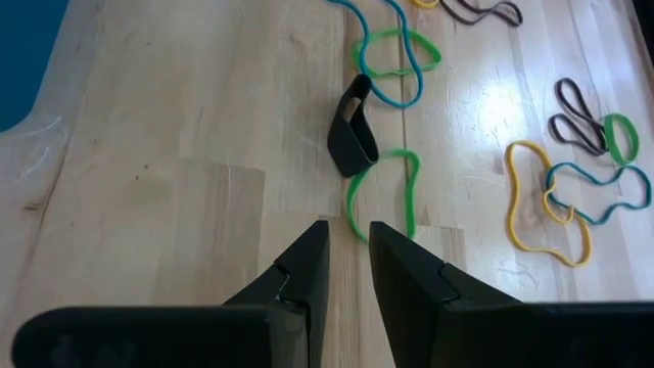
How far must I translate sideways so my jaws align with the shallow teal bin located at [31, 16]? [cm] Round it.
Answer: 15cm left.
Approach-axis distance from fingertips to the shallow teal bin, please. [cm] Round it.
Answer: 7cm.
Where is the shallow teal bin vertically relative to where my hand is pointing, in the wrist camera image? [cm] Round it.
Answer: 7cm up.
